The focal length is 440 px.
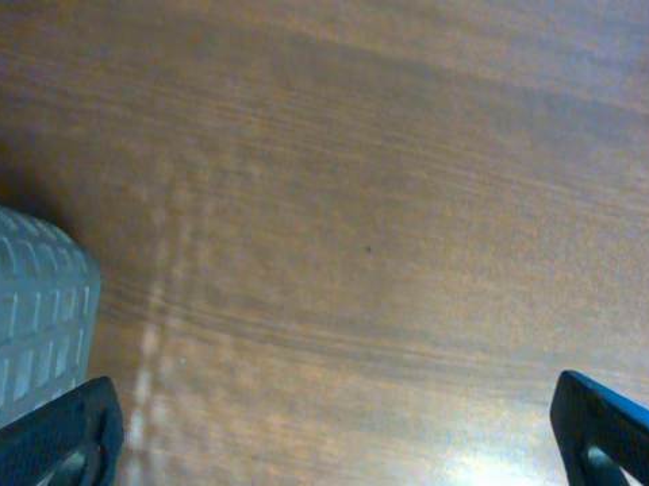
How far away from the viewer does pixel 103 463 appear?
0.292 feet

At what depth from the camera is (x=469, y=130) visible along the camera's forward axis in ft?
1.271

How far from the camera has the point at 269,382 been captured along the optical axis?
370 millimetres

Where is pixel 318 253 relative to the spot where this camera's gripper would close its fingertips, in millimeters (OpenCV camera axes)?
(-7, -25, 283)

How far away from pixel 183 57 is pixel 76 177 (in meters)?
0.138

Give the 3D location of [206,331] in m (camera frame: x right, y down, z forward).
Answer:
(-0.099, 0.074, 0.372)

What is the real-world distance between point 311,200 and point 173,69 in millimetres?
166

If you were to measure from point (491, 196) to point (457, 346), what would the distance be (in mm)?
135

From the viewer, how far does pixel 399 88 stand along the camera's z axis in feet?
1.274

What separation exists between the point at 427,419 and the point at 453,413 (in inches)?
0.90

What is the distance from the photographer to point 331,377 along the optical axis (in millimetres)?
371

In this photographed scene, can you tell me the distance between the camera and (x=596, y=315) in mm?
379

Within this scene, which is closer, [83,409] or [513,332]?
[83,409]

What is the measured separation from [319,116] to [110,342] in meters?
0.261

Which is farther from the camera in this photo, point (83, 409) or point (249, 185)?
point (249, 185)

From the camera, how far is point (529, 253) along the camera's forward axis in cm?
38.2

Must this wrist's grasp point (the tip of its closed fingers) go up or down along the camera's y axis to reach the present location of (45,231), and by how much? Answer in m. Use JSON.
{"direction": "up", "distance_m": 0.042}

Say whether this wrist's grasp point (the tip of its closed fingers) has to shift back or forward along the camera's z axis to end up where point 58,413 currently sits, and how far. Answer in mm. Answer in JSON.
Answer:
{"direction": "back", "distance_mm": 18}

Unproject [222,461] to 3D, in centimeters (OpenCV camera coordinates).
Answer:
(-8.5, 18.1, 36.5)

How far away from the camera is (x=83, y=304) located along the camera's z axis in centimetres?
34.0

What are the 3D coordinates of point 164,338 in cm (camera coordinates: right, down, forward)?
(-13.4, 8.0, 37.1)

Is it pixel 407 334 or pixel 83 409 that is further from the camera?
pixel 407 334

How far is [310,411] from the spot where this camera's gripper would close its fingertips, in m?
0.295

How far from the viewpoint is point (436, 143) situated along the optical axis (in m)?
0.386

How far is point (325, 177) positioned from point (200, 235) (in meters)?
0.117
